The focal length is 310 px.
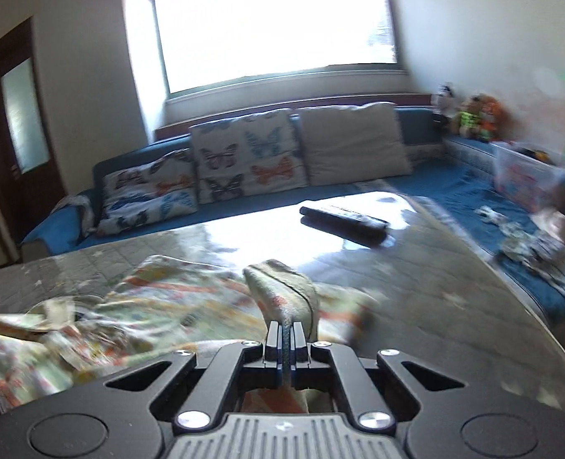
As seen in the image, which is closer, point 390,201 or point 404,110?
point 390,201

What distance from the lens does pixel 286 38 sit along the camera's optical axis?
2.293 m

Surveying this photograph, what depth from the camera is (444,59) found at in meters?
1.736

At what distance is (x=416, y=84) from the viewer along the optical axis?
7.276ft

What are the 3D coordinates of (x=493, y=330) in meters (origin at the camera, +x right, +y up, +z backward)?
(0.205, -0.093, -0.237)

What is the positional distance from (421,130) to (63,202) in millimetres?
2276

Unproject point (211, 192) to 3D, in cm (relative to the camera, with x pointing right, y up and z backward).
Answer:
(-40.2, 21.4, -171.3)

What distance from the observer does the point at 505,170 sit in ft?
3.644

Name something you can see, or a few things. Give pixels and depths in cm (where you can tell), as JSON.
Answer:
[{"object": "garment", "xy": [184, 304], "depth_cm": 34.0}, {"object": "bright window", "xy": [276, 25]}, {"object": "table", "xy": [451, 300], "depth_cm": 28.8}, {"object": "dark remote control", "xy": [345, 222], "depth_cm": 46.7}]

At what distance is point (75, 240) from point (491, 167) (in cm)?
224.5

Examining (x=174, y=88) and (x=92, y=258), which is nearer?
(x=92, y=258)

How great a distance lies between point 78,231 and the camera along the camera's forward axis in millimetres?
1489

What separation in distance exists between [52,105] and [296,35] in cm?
200.7

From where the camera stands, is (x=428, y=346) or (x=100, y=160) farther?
(x=100, y=160)

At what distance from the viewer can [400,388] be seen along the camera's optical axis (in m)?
0.067

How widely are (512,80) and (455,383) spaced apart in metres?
1.814

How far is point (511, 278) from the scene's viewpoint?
709 millimetres

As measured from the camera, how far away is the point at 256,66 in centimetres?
238.3
